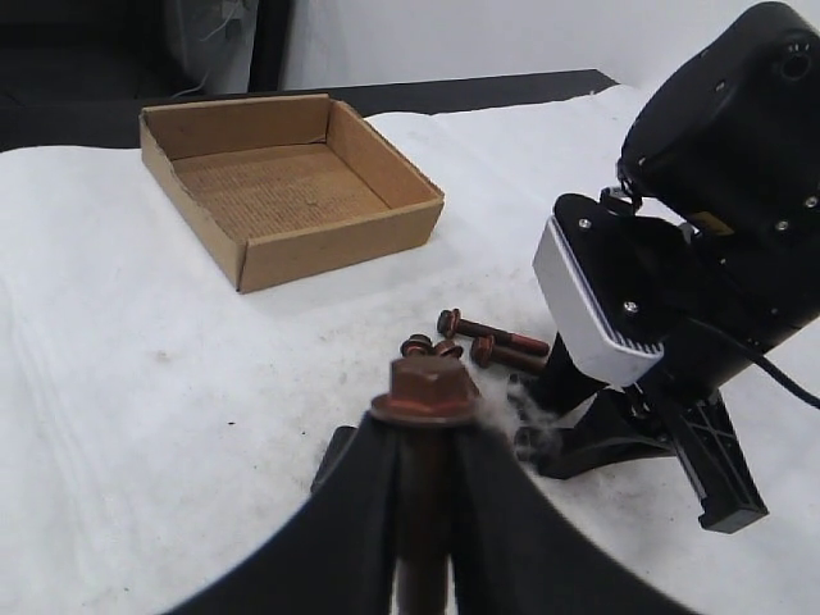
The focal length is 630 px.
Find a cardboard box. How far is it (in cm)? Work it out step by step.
Pixel: (291, 191)
Edges: (173, 202), (423, 175)
Apparent size = √((423 - 173)² + (202 - 175)²) = 251 px
Physical size ≈ 17.3 cm
Distance from the camera = focal length × physical size / apparent size = 630 × 17.3 / 251 = 43.4 cm
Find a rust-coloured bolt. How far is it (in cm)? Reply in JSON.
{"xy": [451, 326], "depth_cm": 39.0}
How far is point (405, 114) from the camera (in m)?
0.622
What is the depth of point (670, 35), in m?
0.815
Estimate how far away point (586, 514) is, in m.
0.326
